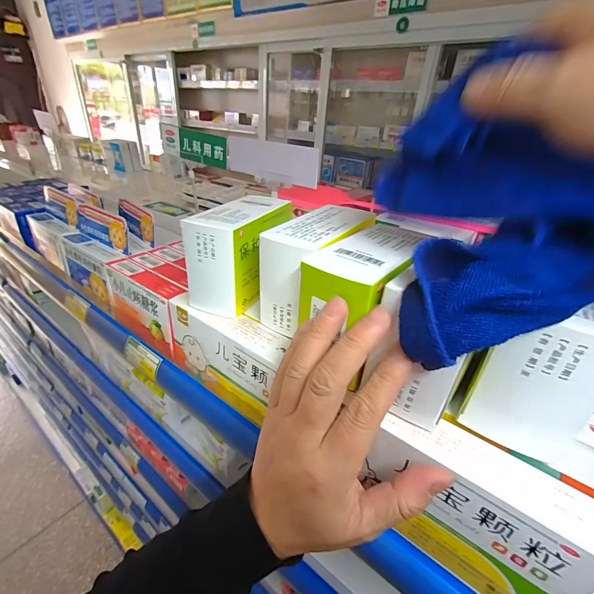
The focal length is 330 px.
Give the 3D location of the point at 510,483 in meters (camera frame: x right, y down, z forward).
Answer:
(0.123, 0.108, 0.197)

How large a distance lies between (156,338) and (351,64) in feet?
5.297

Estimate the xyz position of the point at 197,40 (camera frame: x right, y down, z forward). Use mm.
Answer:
(-600, -1523, 2009)

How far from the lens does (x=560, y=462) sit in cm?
21.1

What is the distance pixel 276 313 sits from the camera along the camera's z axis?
296mm

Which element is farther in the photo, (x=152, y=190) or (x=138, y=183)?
(x=138, y=183)

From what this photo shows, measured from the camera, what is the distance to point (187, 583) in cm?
25.5

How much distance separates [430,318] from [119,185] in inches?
61.45

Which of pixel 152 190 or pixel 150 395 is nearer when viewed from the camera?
pixel 150 395

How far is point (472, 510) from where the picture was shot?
0.661 feet

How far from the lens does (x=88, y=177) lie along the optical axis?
5.372ft

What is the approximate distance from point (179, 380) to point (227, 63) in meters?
2.642

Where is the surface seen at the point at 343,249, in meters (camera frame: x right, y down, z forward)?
(0.034, -0.035, 0.252)

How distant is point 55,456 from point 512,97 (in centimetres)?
203.0

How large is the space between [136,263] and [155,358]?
126mm

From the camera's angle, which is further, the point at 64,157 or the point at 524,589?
the point at 64,157

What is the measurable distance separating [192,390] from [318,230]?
9.02 inches

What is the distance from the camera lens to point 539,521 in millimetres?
179

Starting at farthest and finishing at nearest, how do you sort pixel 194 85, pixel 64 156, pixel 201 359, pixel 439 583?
pixel 194 85 > pixel 64 156 > pixel 201 359 > pixel 439 583

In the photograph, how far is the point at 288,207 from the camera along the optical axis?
1.210 ft

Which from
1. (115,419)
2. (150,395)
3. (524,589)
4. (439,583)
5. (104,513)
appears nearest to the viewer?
(524,589)

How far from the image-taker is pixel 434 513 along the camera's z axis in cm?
22.1

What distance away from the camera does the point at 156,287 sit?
0.372m
